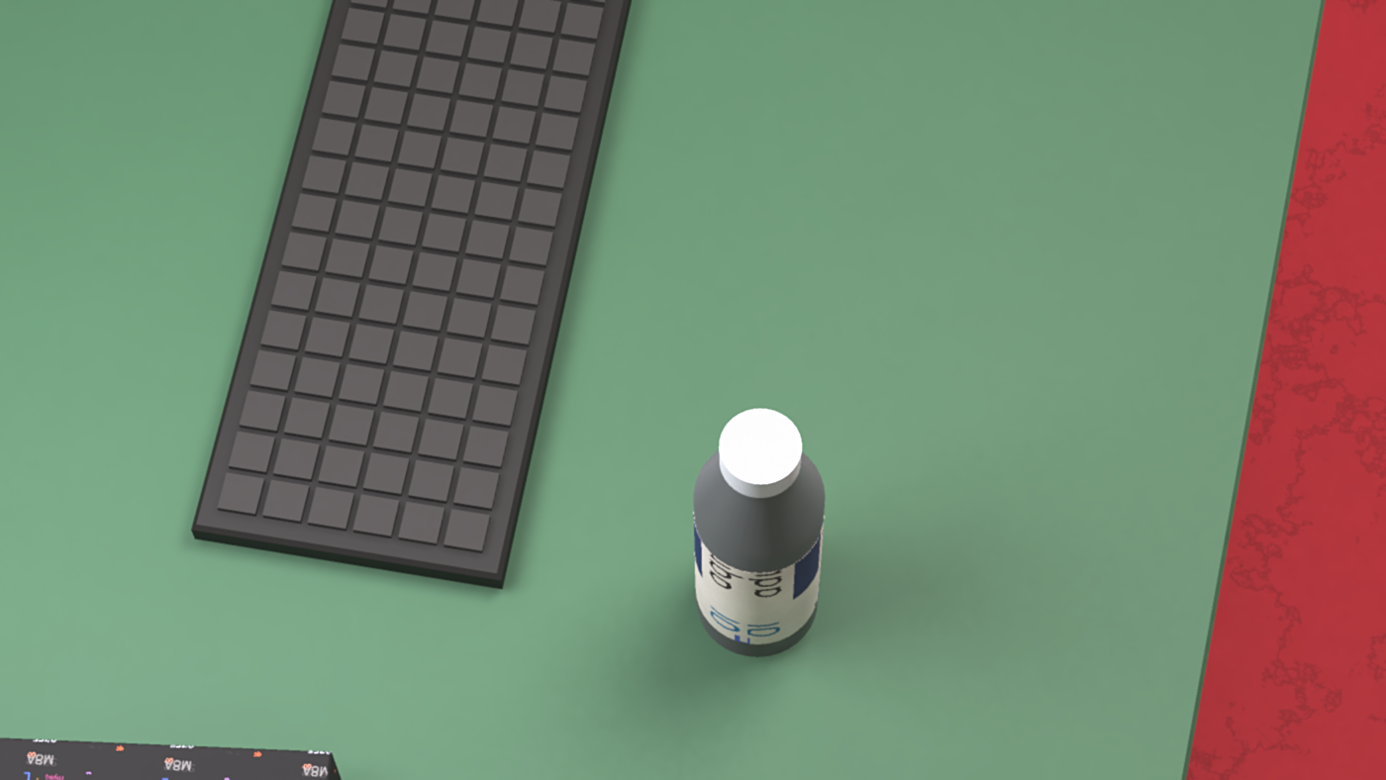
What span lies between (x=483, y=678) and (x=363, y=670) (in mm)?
49

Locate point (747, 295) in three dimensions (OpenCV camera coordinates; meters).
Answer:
(0.024, -0.041, 1.341)

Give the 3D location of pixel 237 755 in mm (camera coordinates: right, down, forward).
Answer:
(-176, 141, 1208)

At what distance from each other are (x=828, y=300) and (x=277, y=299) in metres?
0.234

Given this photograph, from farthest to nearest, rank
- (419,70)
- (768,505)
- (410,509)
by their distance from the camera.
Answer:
(419,70), (410,509), (768,505)

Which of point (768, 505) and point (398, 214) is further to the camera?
point (398, 214)

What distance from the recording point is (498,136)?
4.449ft

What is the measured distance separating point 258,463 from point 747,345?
212mm

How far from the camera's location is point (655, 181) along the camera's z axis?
136.5 centimetres

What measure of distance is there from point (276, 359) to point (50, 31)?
20.7 centimetres

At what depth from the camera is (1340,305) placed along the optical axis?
236.8cm

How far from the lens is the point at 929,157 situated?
1.369 metres

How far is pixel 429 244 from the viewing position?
1334 millimetres

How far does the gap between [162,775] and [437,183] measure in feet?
0.958

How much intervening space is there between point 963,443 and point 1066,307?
0.079 m

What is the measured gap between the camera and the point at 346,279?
1.330 m

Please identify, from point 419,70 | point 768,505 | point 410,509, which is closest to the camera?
point 768,505

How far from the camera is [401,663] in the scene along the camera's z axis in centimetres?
127.1

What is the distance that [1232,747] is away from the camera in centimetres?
221.9

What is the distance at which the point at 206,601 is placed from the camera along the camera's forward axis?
1284mm

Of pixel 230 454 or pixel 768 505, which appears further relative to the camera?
pixel 230 454

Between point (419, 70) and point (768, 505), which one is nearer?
point (768, 505)

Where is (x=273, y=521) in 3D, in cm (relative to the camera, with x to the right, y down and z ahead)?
(-17.2, 5.4, 128.3)
